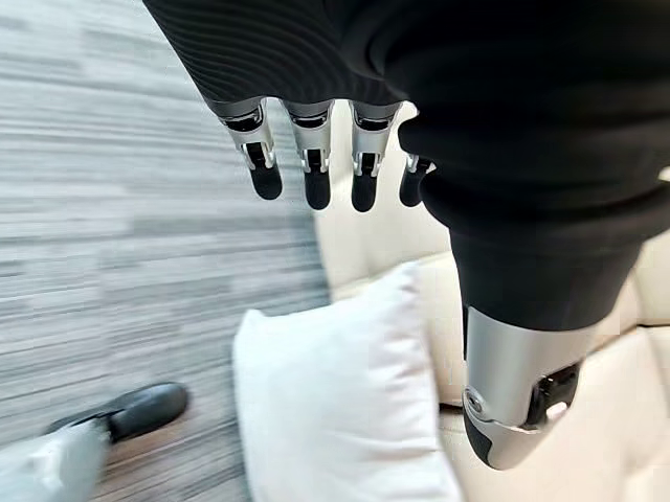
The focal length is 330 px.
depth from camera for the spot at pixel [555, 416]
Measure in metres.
0.068 metres.

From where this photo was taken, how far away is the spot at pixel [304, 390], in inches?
17.4 inches.

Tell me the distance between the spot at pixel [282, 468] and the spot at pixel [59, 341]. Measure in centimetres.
38.6 centimetres.

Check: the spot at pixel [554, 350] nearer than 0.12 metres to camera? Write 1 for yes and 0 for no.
1

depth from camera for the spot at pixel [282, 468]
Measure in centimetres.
48.3 centimetres.

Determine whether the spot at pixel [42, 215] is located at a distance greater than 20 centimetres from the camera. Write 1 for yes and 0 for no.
1

